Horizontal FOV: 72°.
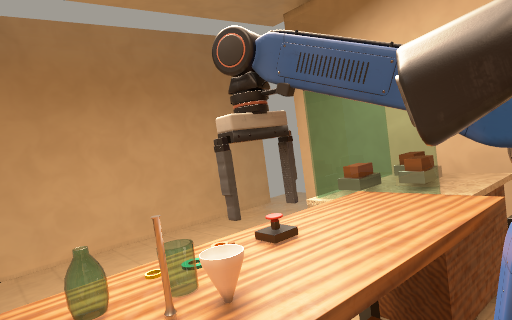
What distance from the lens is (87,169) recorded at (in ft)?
15.027

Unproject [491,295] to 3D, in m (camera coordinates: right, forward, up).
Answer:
(1.500, 2.251, -0.863)

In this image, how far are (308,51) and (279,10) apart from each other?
197.22 inches

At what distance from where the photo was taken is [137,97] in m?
5.031

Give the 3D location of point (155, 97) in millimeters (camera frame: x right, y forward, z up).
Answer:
(-1479, 5201, 920)

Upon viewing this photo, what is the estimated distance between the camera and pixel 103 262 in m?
4.198

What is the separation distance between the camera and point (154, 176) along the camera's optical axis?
5147mm

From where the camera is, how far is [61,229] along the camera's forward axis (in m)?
4.368

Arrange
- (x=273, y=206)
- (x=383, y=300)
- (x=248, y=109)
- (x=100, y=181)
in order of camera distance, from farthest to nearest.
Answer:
(x=273, y=206), (x=100, y=181), (x=383, y=300), (x=248, y=109)

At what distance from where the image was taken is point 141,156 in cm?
503.6

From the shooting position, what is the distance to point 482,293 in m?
2.159

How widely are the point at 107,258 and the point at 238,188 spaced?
95.58 inches

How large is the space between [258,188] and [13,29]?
13.709 feet

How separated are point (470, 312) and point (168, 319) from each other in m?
1.969

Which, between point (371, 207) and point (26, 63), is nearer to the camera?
point (371, 207)

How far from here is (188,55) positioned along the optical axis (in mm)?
5572

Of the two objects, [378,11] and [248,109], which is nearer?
[248,109]

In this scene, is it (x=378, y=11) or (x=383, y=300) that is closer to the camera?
(x=383, y=300)

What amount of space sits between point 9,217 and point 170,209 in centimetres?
198.2

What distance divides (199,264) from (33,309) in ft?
1.482

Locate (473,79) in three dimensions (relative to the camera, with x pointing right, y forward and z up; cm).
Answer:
(9.5, 15.5, 3.5)

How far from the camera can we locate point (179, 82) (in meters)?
5.456

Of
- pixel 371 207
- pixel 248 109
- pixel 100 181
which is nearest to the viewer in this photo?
pixel 248 109
